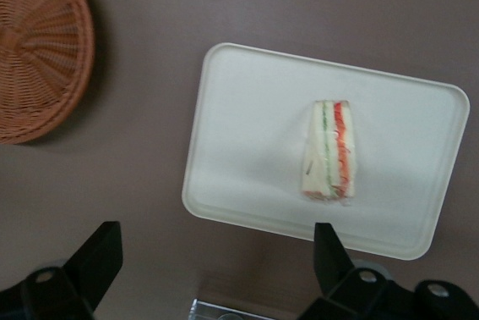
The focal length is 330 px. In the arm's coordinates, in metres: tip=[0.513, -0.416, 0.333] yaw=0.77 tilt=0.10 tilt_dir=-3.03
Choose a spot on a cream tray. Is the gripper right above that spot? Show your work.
Cream tray: pixel (251, 134)
Where the gripper would land: (253, 133)
Offset right in the image ≈ -0.004 m
Offset up in the image ≈ -0.001 m
Image right, in the arm's axes = (cos(yaw), sin(yaw)) = (cos(0.77), sin(0.77)) = (0.718, 0.696)
Image up, in the arm's axes = (-sin(yaw), cos(yaw)) = (-0.696, 0.718)
Move = offset right × image right + offset up × image up = -0.004 × (0.718, 0.696) + (-0.001) × (-0.696, 0.718) = (-0.002, -0.004) m
New position = tip + move = (0.513, -0.416) + (-0.002, -0.004) = (0.511, -0.420) m
Distance to move = √((-0.002)² + (-0.004)²) = 0.004 m
Lined up (within 0.02 m)? 0.004 < 0.02, so yes
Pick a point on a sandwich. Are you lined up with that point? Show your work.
Sandwich: pixel (330, 151)
Where the gripper would land: (253, 133)
Offset right in the image ≈ 0.102 m
Offset up in the image ≈ -0.015 m
Image right, in the arm's axes = (cos(yaw), sin(yaw)) = (cos(0.77), sin(0.77)) = (0.718, 0.696)
Image up, in the arm's axes = (-sin(yaw), cos(yaw)) = (-0.696, 0.718)
Move = offset right × image right + offset up × image up = 0.102 × (0.718, 0.696) + (-0.015) × (-0.696, 0.718) = (0.084, 0.060) m
New position = tip + move = (0.513, -0.416) + (0.084, 0.060) = (0.597, -0.356) m
Distance to move = √(0.084² + 0.060²) = 0.103 m
Lined up (within 0.02 m)? 0.103 ≥ 0.02, so no
